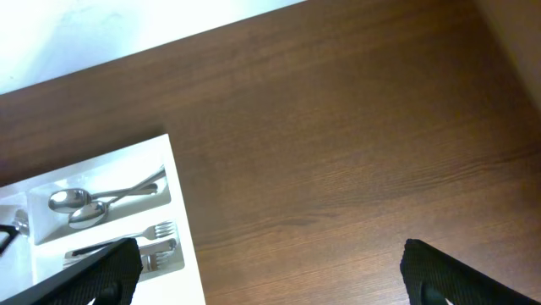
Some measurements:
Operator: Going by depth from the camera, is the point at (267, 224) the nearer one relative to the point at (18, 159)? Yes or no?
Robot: Yes.
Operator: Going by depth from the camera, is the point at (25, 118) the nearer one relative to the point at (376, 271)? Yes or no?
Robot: No.
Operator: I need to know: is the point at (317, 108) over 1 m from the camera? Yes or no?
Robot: No.
